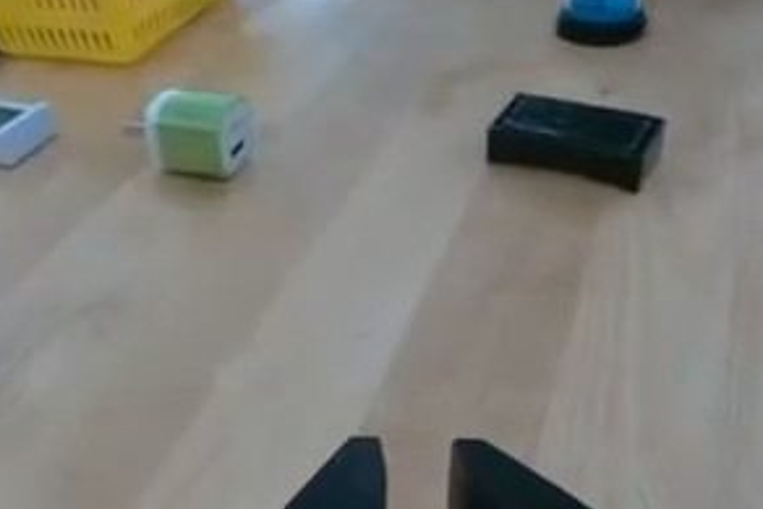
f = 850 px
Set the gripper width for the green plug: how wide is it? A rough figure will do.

My estimate is 4 cm.

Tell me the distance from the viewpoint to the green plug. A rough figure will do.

Depth: 34 cm.

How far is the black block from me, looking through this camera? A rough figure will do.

Maybe 32 cm.

